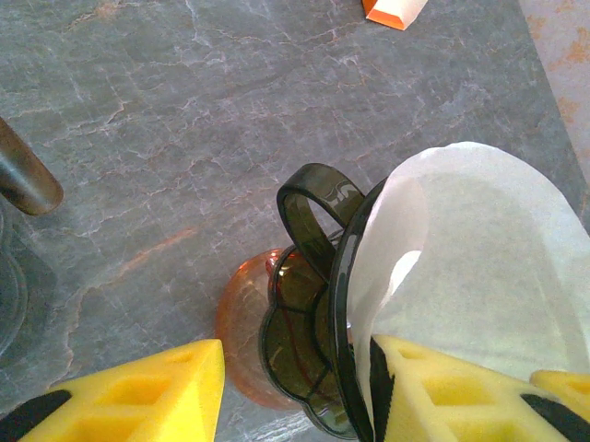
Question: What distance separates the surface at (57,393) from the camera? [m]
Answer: 0.064

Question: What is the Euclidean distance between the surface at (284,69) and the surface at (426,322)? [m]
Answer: 0.252

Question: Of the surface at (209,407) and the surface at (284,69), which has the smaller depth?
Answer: surface at (209,407)

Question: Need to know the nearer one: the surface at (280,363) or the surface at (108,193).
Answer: surface at (280,363)

